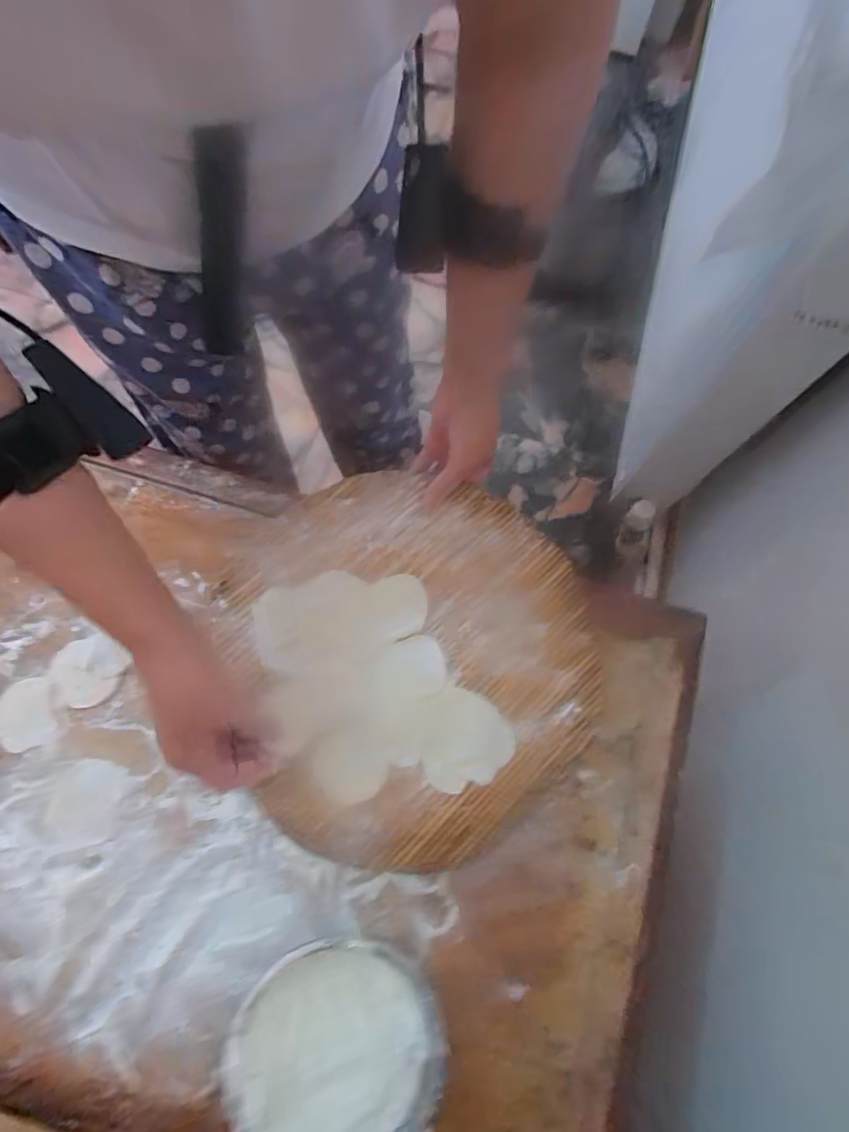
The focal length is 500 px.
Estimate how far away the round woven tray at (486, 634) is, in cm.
45.8
